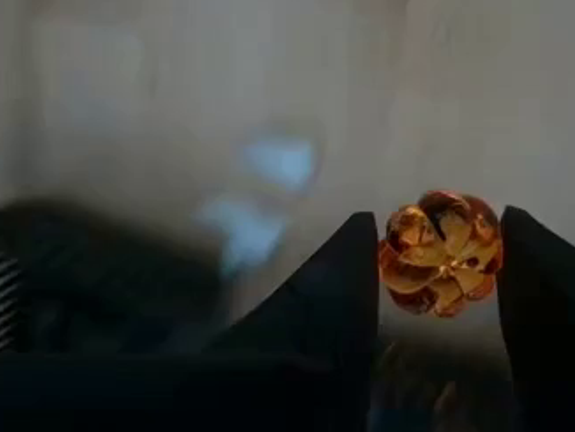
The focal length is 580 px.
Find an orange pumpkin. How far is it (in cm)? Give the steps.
Location: (443, 242)
Opposite edges: (440, 191), (440, 316)
Span in pixels = 316 - 191 = 125 px
Real span ≈ 2.0 cm
Depth = focal length × real span / span in pixels = 580 × 2.0 / 125 = 9.3 cm
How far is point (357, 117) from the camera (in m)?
0.20
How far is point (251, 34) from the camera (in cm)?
19.4
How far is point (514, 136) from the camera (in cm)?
19.2
